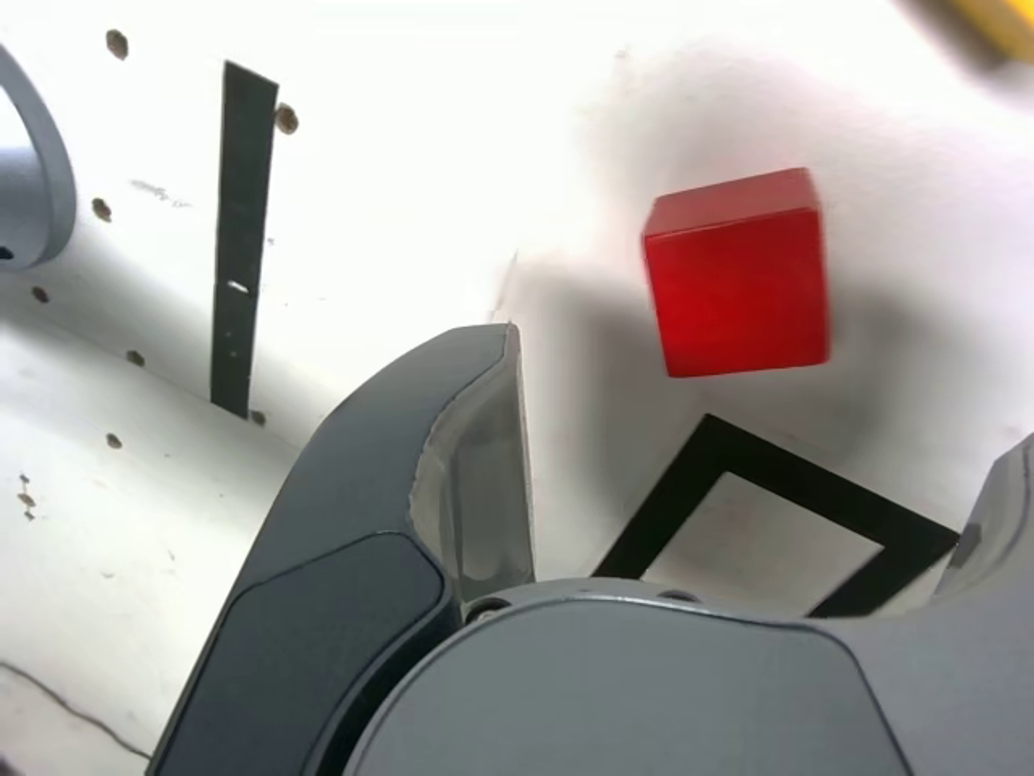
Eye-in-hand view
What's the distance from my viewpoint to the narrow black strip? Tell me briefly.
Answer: 24 cm or so.
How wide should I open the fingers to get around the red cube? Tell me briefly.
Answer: Approximately 4 cm.
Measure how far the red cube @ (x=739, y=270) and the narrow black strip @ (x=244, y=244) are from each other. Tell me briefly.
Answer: About 18 cm.
